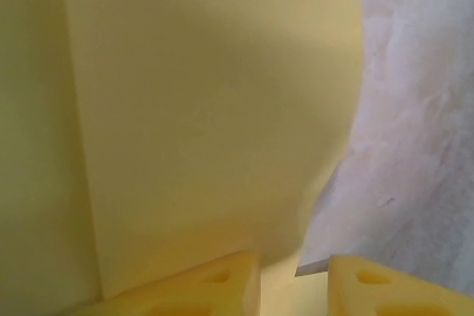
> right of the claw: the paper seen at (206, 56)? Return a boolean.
false
